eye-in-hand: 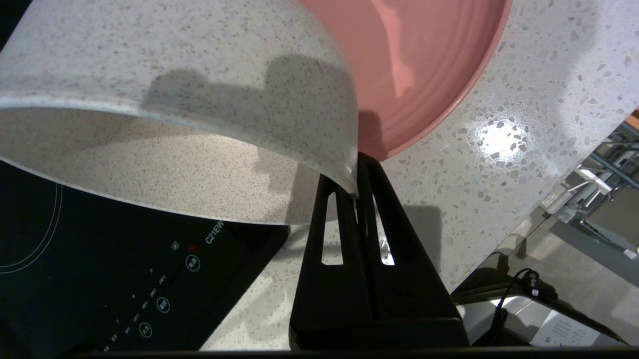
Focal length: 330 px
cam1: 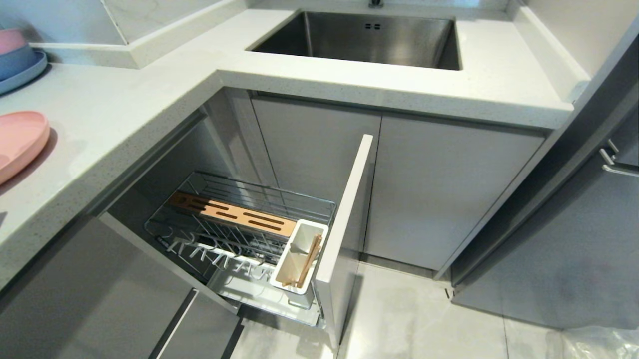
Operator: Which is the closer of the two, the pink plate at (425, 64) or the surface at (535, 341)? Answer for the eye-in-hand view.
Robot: The pink plate at (425, 64).
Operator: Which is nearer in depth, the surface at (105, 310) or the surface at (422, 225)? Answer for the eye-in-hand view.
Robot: The surface at (422, 225).
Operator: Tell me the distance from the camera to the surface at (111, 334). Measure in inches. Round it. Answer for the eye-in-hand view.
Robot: 11 inches.
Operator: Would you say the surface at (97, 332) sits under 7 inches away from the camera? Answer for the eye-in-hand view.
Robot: No.
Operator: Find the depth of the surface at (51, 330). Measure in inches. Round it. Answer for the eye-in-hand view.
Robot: 12 inches.
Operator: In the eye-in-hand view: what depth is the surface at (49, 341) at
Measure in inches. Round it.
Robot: 13 inches.
